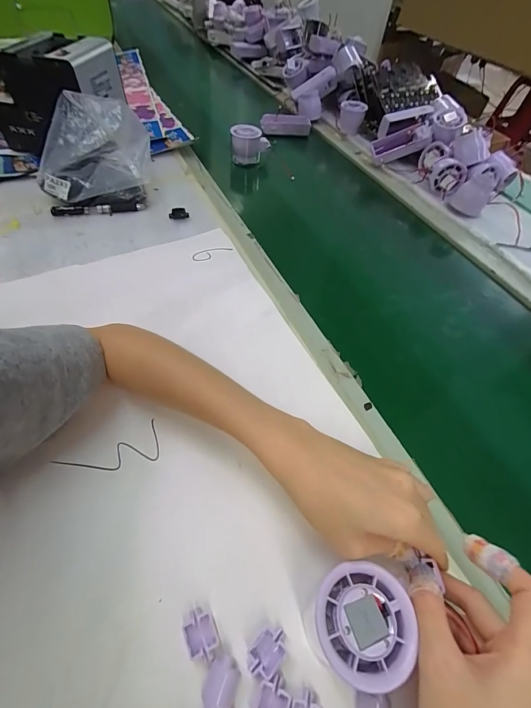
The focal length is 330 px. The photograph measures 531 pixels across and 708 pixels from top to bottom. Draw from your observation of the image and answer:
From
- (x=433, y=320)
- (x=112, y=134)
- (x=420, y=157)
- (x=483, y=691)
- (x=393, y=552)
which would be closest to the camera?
(x=483, y=691)

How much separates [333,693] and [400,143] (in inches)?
30.96

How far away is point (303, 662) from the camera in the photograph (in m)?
0.22

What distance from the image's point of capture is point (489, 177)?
0.58 m

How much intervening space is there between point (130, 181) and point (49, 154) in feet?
0.35

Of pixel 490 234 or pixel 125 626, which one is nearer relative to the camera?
pixel 125 626

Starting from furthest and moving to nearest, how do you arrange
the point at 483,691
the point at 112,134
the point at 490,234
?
the point at 490,234
the point at 112,134
the point at 483,691

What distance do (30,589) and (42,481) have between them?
77 mm

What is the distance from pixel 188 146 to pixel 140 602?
716 mm

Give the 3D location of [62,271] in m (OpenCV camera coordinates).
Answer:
(-0.260, -0.106, 0.419)

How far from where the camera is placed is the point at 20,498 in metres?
0.26

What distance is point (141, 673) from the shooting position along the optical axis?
0.21 meters

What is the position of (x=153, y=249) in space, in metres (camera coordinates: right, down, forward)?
(-0.153, -0.143, 0.449)

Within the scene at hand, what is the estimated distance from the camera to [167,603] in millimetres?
232

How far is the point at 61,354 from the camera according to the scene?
0.24 meters

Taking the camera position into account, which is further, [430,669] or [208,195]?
[208,195]

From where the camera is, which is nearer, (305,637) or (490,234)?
(305,637)

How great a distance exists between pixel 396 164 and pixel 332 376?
53.5 cm

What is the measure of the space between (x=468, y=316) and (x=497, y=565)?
323mm

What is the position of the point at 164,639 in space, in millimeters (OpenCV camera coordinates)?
(-68, 192, 220)

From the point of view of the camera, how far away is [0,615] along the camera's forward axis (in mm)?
211

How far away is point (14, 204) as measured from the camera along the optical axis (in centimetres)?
50.6

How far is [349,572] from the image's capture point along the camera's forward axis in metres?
0.21
